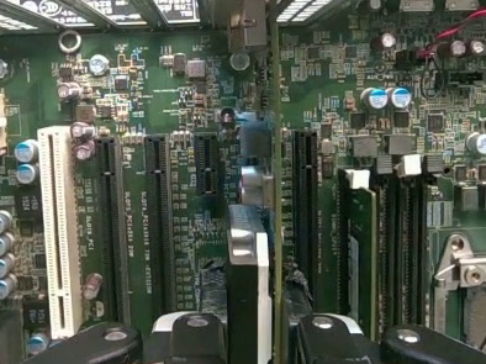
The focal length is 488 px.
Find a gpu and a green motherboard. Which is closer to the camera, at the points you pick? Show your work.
Gpu: pixel (248, 276), depth: about 12.9 cm
Green motherboard: pixel (167, 90), depth: about 20.3 cm
Comparison: 12.9 < 20.3
Closer: gpu
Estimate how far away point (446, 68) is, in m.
0.205
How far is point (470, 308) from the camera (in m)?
0.213
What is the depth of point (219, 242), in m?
0.209
